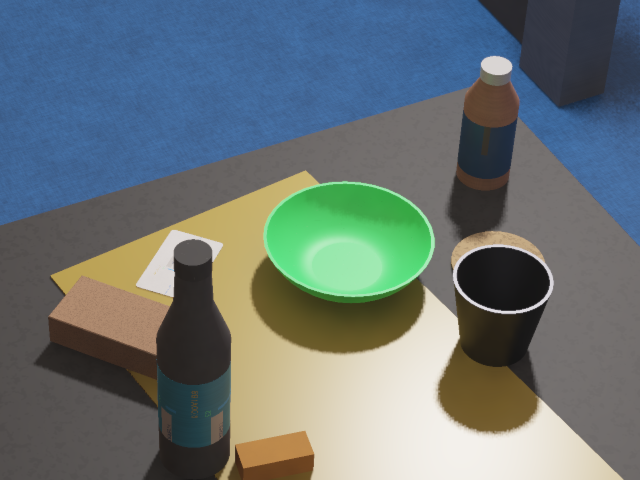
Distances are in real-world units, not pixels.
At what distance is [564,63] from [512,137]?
117.5cm

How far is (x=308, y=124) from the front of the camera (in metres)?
2.946

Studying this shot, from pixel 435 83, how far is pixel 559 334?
4.590 feet

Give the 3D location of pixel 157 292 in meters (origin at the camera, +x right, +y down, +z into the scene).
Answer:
(-0.151, 0.049, 1.701)

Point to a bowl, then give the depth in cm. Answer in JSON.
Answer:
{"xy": [348, 241], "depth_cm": 175.9}

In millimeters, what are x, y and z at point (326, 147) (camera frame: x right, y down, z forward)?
(7, -94, 1872)

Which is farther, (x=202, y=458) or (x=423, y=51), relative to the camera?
(x=423, y=51)

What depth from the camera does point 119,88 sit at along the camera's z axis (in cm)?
299.6

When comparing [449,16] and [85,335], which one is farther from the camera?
[449,16]

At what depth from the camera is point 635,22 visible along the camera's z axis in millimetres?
3193

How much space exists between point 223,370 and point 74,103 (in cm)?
156.3

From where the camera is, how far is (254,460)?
1.528 meters

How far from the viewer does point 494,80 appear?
1.755m

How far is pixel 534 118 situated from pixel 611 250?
4.028 feet

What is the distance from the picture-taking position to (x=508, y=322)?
1595 mm

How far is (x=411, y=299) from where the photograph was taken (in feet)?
5.606

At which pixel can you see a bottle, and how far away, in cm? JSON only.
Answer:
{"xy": [488, 127], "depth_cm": 177.8}

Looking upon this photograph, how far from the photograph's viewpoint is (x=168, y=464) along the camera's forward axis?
1.537 meters

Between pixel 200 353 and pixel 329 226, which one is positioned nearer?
pixel 200 353
